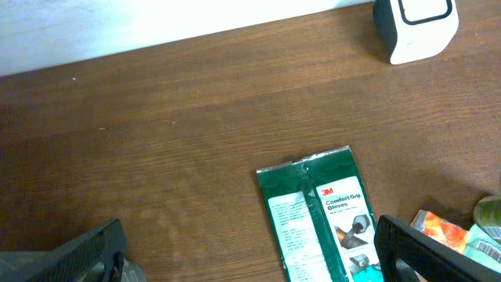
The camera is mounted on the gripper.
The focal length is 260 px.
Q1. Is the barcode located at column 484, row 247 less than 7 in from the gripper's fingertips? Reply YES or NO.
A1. NO

